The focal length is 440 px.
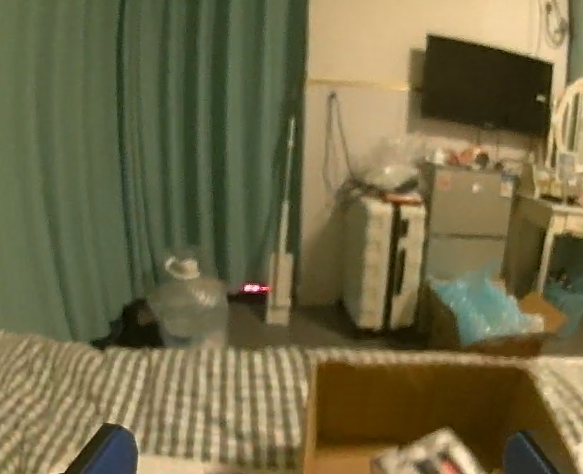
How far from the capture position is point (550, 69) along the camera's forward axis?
1925 mm

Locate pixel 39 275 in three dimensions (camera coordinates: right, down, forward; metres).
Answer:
(-0.863, 0.102, 1.336)

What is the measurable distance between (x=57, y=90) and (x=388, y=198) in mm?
1380

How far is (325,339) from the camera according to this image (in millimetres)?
1973

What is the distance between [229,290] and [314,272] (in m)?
0.459

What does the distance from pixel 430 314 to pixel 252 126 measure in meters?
1.223

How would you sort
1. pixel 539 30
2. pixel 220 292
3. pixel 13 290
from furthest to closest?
1. pixel 539 30
2. pixel 220 292
3. pixel 13 290

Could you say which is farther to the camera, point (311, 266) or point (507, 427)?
point (311, 266)

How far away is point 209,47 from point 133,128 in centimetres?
53.9

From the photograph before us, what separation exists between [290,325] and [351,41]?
141.9cm

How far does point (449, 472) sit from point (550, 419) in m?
0.104

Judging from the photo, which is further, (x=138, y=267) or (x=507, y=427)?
(x=138, y=267)

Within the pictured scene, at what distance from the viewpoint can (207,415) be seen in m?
0.471

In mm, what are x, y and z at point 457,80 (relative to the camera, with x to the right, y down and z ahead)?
(788, -786, 1963)

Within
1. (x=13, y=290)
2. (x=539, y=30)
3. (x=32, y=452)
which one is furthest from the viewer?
(x=539, y=30)

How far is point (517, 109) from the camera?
199.2 centimetres

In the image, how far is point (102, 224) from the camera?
189.5cm

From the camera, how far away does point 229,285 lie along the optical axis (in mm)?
2317

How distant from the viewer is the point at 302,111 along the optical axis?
2095 millimetres

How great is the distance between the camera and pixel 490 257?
1.871 meters

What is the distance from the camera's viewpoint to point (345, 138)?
2.114 metres

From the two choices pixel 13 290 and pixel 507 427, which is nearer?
pixel 507 427

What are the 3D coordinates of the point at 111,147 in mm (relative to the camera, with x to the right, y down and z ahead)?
(-852, -447, 1968)
